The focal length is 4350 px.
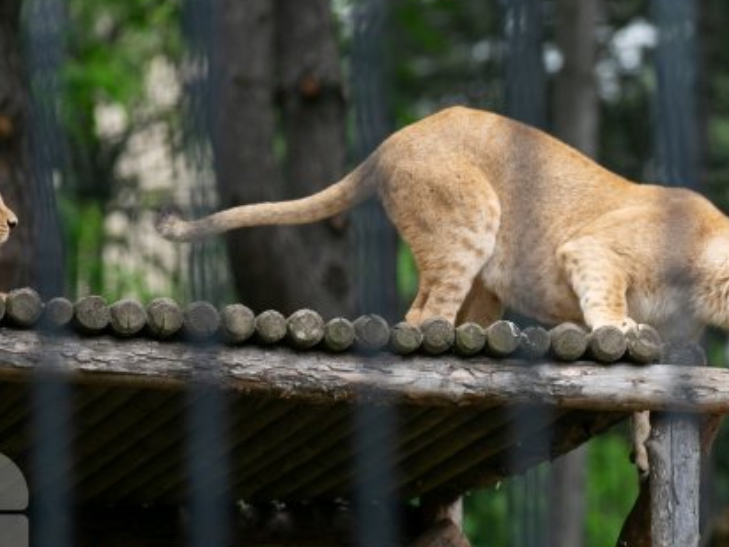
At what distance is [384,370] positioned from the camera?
1208cm

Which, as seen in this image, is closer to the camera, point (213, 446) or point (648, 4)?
point (213, 446)

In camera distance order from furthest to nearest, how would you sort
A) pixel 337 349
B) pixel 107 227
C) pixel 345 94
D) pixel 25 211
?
pixel 107 227, pixel 345 94, pixel 25 211, pixel 337 349

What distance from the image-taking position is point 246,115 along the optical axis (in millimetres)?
21086

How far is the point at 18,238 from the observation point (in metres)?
19.3

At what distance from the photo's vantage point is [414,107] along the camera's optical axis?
3262cm

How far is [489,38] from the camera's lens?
105 feet

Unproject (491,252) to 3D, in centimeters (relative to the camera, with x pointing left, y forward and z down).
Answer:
(-43, 1474, -7)

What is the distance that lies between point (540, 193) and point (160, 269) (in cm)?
1326

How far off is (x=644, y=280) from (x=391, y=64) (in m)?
12.4

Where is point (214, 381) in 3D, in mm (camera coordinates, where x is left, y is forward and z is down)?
(403, 11747, 291)

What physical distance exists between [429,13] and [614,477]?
3.99m

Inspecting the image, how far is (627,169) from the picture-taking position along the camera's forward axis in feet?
104

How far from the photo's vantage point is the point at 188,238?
44.5ft

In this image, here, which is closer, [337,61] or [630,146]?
[337,61]

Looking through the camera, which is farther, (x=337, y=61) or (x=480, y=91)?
(x=480, y=91)

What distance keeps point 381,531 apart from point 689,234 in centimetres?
169

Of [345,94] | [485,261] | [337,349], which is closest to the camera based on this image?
[337,349]

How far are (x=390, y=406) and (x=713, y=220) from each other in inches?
134

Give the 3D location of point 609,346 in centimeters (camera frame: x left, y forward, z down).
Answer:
(-70, 1242, 21)

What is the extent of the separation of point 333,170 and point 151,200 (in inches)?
293

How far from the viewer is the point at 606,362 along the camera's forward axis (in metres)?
12.5

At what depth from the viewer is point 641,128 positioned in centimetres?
3232
